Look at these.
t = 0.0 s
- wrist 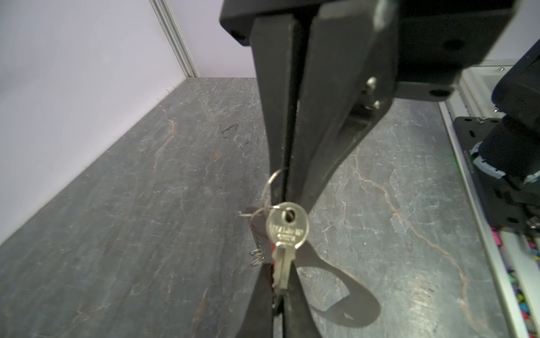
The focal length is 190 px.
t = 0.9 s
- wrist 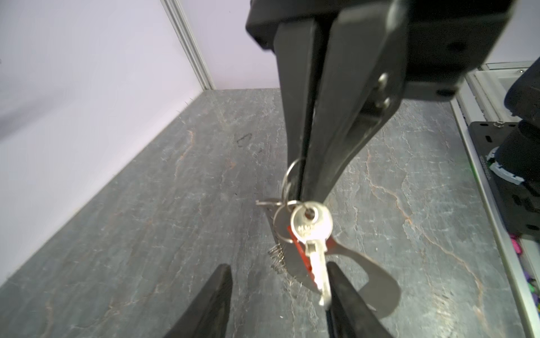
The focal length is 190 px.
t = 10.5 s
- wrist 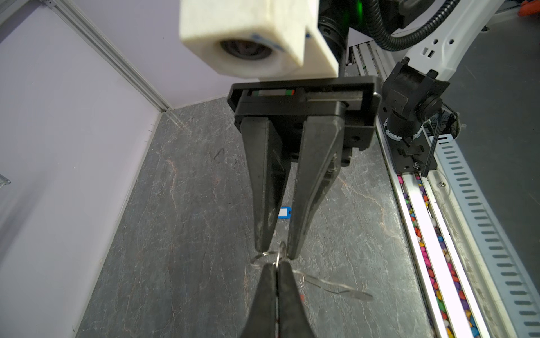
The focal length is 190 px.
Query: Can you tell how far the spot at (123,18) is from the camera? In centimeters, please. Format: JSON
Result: {"answer_cm": 52.7}
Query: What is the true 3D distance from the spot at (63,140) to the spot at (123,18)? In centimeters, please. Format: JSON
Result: {"answer_cm": 34.7}
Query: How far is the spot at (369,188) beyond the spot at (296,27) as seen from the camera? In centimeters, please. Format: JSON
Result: {"answer_cm": 32.3}
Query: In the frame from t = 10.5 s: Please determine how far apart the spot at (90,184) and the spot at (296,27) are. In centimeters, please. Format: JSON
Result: {"answer_cm": 69.1}
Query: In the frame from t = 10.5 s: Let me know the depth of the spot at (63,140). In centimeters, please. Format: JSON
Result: {"answer_cm": 48.0}
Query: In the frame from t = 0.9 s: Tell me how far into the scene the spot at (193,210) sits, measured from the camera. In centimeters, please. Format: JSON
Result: {"answer_cm": 34.7}
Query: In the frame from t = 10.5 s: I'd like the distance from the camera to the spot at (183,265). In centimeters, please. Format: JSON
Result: {"answer_cm": 42.7}
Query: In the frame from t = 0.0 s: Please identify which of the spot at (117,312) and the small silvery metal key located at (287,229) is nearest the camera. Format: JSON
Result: {"answer": "small silvery metal key located at (287,229)"}
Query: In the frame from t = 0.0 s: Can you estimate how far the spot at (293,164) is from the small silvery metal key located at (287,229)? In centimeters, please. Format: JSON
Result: {"answer_cm": 2.5}
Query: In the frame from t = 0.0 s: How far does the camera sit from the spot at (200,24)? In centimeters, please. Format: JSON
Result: {"answer_cm": 57.2}
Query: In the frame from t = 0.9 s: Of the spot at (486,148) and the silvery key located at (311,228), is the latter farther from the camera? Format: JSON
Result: {"answer": false}
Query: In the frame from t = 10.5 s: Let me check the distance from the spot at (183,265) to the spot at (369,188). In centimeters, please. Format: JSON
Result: {"answer_cm": 43.4}
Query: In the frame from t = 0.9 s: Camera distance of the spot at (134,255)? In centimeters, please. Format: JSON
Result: {"answer_cm": 31.2}
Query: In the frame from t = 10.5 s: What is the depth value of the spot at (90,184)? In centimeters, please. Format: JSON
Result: {"answer_cm": 51.9}
